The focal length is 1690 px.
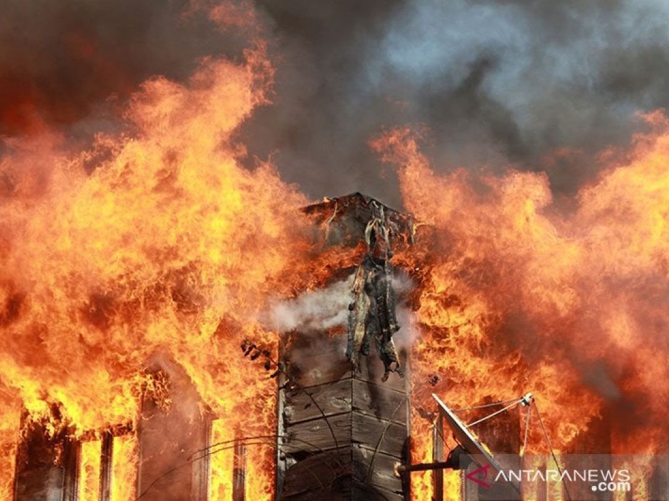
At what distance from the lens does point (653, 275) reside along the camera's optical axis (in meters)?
22.1

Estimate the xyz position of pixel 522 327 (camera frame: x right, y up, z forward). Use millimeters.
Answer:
(2455, -1002, 22031)

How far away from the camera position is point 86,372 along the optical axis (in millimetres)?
22663

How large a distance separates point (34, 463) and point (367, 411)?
206 inches

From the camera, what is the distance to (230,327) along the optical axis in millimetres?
21869

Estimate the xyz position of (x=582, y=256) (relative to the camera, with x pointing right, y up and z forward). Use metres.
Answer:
(3.26, -0.08, 22.18)

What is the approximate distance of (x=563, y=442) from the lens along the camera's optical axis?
21747mm

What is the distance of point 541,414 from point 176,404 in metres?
4.75

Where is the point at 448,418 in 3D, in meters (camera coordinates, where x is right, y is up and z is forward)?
(1.37, -2.01, 20.23)

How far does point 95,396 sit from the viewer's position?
74.3 ft

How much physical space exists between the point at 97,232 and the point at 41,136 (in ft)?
8.47

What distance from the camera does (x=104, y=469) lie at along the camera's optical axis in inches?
893

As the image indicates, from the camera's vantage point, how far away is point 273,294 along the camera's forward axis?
2180cm

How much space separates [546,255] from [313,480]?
14.0 feet

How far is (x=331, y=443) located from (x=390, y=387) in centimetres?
113

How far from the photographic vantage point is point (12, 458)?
23.8 m

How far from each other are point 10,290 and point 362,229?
17.3ft

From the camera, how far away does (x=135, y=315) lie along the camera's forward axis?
73.0 feet
